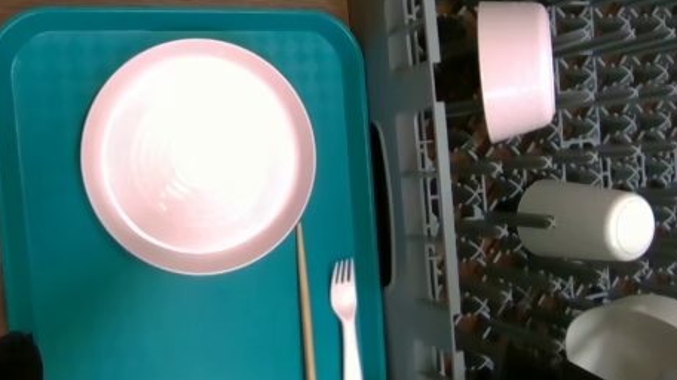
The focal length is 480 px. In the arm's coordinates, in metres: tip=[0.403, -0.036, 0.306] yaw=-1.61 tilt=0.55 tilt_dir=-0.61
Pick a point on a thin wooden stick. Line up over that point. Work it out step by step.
Thin wooden stick: at (306, 334)
Going straight down, the gripper lands at: (149, 230)
Offset right in the picture ≈ 0.134 m
Offset up in the picture ≈ -0.094 m
Picture right, in the arm's axes = (cos(yaw), sin(yaw)) = (cos(-1.61), sin(-1.61)) = (-0.039, -0.999)
Picture up, in the arm's axes = (-sin(yaw), cos(yaw)) = (0.999, -0.039)
Move = offset right * picture right + offset up * picture up = 0.134 * (-0.039, -0.999) + (-0.094) * (0.999, -0.039) = (-0.099, -0.130) m
Target = tip + move = (0.403, -0.036) + (-0.099, -0.130) = (0.304, -0.166) m
Distance to move = sqrt((-0.099)^2 + (-0.130)^2) = 0.163 m
Lined up already (within 0.02 m)? 0.163 >= 0.02, so no
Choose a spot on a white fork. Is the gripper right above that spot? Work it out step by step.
White fork: at (348, 342)
Going straight down, the gripper lands at: (149, 230)
Offset right in the picture ≈ 0.174 m
Offset up in the picture ≈ -0.103 m
Picture right, in the arm's axes = (cos(yaw), sin(yaw)) = (cos(-1.61), sin(-1.61)) = (-0.039, -0.999)
Picture up, in the arm's axes = (-sin(yaw), cos(yaw)) = (0.999, -0.039)
Move = offset right * picture right + offset up * picture up = 0.174 * (-0.039, -0.999) + (-0.103) * (0.999, -0.039) = (-0.110, -0.170) m
Target = tip + move = (0.403, -0.036) + (-0.110, -0.170) = (0.293, -0.206) m
Distance to move = sqrt((-0.110)^2 + (-0.170)^2) = 0.202 m
Lined up (within 0.02 m)? 0.202 >= 0.02, so no
